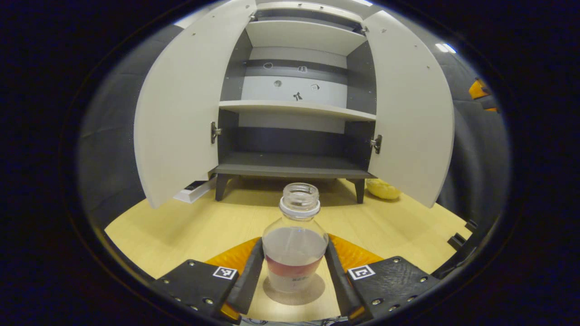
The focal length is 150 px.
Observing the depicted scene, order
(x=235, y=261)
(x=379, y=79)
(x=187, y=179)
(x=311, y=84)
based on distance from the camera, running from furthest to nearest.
1. (x=311, y=84)
2. (x=379, y=79)
3. (x=187, y=179)
4. (x=235, y=261)

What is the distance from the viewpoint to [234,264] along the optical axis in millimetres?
81

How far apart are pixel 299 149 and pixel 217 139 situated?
374mm

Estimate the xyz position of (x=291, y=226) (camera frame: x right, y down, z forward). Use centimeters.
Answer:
(0.1, 5.6, 11.0)

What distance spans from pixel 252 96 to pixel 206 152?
0.413 meters

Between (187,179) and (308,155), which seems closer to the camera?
(187,179)

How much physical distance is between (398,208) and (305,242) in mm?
483

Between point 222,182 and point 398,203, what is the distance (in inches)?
25.14

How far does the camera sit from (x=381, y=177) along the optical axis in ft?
1.166

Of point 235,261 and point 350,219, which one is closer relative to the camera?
point 235,261

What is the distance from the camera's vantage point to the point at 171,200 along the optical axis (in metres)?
0.352

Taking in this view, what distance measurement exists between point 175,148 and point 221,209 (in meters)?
0.246

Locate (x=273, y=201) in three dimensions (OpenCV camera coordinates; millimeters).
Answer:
(-49, 125, 440)

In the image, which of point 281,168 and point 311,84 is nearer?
point 281,168

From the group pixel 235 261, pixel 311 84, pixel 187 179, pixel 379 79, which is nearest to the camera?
pixel 235 261

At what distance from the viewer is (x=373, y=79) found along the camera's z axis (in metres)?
0.364

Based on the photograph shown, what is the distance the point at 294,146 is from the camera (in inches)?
25.33

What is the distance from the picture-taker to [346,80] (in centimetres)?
57.7

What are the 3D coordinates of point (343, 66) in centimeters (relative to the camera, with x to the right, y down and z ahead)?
(28.2, -59.2, 54.8)

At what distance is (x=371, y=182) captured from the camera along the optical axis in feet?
1.595

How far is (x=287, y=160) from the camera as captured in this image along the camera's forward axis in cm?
51.4

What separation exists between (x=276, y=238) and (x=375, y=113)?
1.626ft

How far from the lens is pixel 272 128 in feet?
1.980
